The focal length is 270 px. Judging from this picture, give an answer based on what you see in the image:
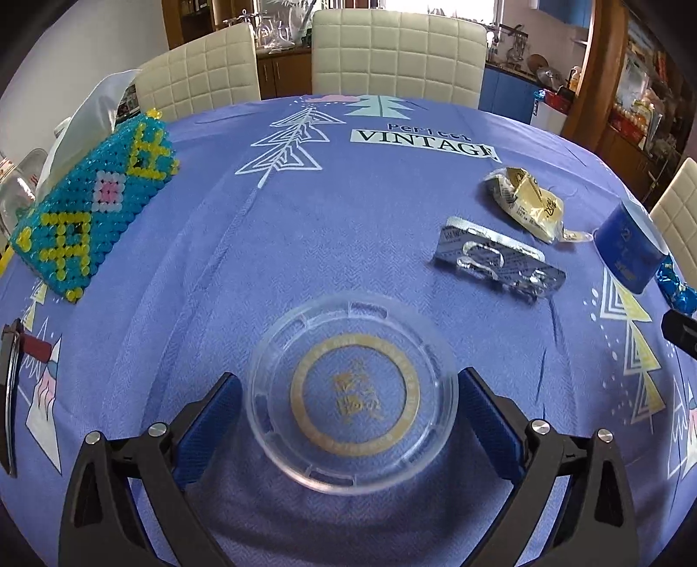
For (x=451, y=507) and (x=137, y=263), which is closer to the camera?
(x=451, y=507)

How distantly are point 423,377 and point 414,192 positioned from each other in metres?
0.142

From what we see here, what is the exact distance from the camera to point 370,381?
11.5 cm

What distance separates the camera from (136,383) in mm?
109

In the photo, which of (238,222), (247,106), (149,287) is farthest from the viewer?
(247,106)

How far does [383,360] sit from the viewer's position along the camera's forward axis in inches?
4.75

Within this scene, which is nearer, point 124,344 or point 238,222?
point 124,344

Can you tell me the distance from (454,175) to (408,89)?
445mm

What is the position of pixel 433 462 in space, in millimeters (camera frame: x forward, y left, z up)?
(94, -36, -70)

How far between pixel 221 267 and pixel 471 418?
0.518 ft

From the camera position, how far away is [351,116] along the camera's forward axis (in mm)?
295

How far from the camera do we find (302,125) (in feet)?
0.906

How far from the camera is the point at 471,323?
130mm

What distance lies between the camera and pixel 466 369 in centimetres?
10.6

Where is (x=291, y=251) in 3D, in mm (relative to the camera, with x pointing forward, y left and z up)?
(158, 34, 27)

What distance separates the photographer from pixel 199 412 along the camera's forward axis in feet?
0.255

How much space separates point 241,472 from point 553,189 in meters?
0.355

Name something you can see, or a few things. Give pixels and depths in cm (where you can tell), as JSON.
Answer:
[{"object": "silver blister pack", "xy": [499, 258], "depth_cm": 12.4}, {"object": "yellow crumpled wrapper", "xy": [529, 203], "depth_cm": 16.2}, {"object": "clear round plastic lid", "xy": [352, 395]}, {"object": "beaded tissue box", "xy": [94, 205]}, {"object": "red handle", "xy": [36, 348]}]
